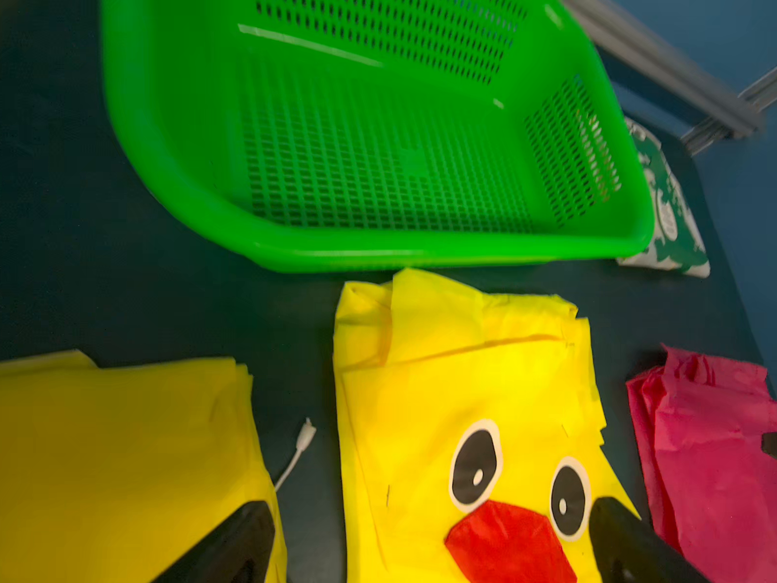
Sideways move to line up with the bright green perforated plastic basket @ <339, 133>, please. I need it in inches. left by 3.2 in
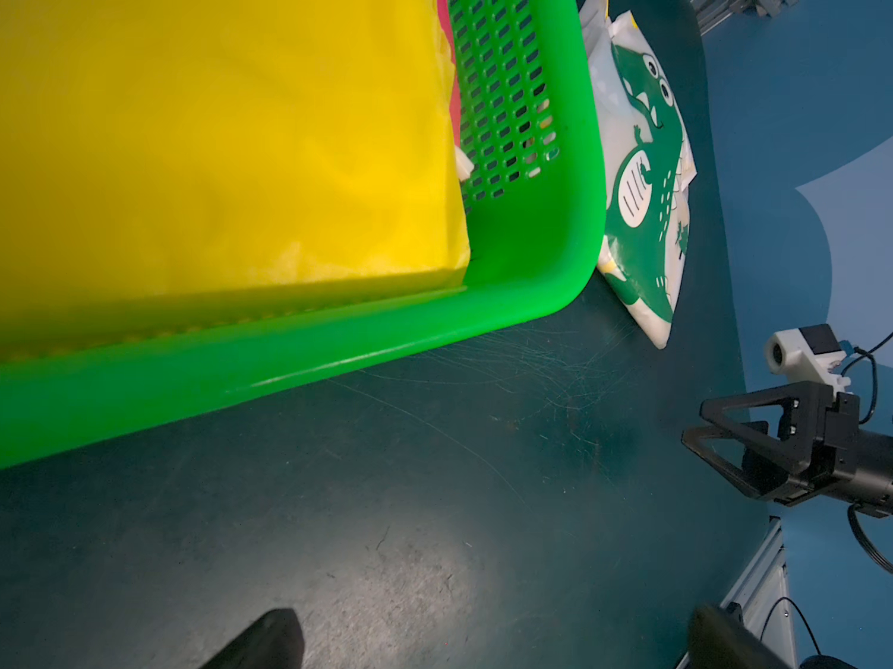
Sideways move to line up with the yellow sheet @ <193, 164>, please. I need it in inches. left by 3.2 in
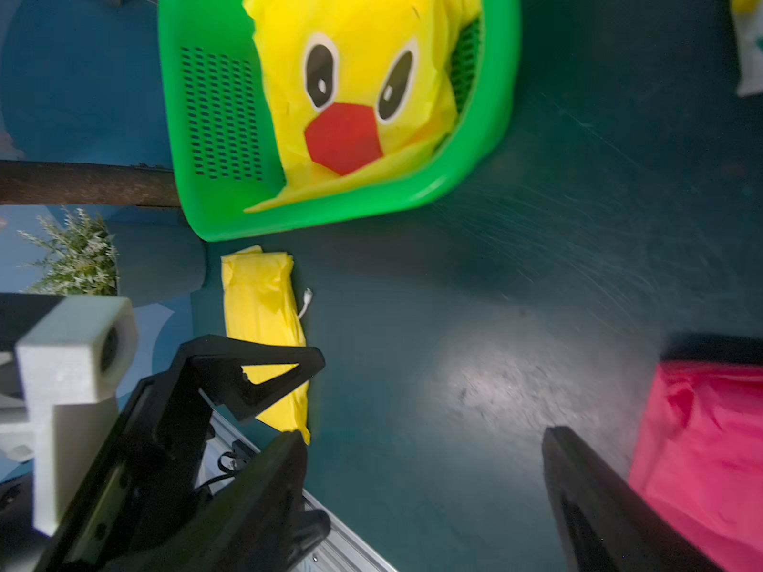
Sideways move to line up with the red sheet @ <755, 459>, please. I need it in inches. right by 6.6 in
